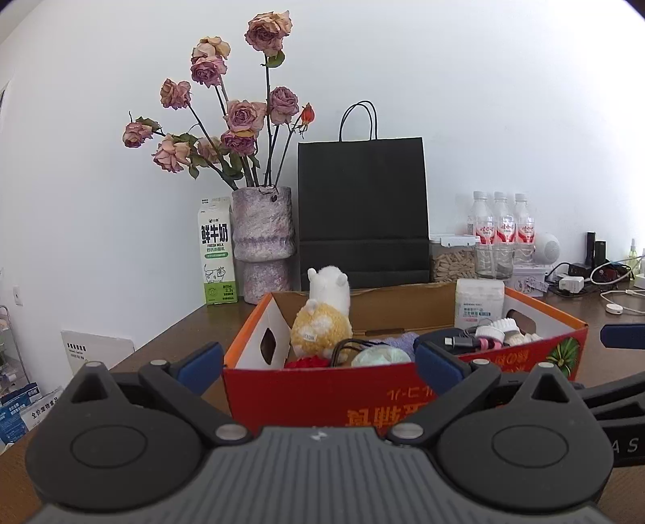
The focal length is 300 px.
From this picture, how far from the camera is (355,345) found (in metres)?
0.304

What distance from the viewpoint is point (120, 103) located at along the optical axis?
2.188ft

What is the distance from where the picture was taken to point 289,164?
0.653m

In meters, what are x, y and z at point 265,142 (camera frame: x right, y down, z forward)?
(-0.122, -0.283, 0.622)

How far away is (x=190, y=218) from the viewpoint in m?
0.707

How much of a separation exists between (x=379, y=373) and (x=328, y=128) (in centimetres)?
59.8

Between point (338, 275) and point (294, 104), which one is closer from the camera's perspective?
point (338, 275)

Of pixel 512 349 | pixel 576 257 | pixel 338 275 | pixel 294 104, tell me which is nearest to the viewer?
pixel 512 349

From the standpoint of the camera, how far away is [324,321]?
285 millimetres

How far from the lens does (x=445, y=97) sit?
1.975 ft

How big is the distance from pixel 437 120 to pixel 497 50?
0.333m

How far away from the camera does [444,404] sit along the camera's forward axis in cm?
6.9

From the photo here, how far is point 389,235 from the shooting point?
562 mm

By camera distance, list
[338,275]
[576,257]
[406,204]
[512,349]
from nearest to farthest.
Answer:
[512,349] < [338,275] < [406,204] < [576,257]

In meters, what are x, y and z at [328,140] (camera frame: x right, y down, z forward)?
(0.020, -0.295, 0.645)

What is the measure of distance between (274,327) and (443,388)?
0.275 meters

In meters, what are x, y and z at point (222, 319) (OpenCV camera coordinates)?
(-0.180, 0.092, 0.530)

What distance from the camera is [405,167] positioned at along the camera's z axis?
53.8 cm

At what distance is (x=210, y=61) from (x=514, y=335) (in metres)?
0.580

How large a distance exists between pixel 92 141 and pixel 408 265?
99.9 cm

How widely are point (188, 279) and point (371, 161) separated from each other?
531 mm

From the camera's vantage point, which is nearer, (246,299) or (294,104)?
(294,104)

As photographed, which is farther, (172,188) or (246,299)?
(172,188)
